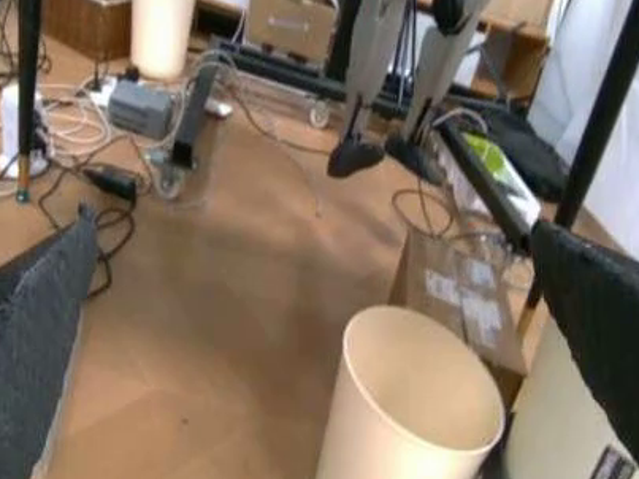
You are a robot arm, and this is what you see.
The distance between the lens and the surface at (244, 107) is 1.96 meters.
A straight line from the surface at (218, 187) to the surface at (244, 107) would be 0.56 meters long.
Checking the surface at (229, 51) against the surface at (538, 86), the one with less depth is the surface at (229, 51).
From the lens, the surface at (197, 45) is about 2.24 meters away.
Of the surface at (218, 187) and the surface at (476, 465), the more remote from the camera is the surface at (218, 187).
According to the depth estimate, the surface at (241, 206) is 1.45 meters from the camera.
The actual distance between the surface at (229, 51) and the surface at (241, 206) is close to 0.71 meters.
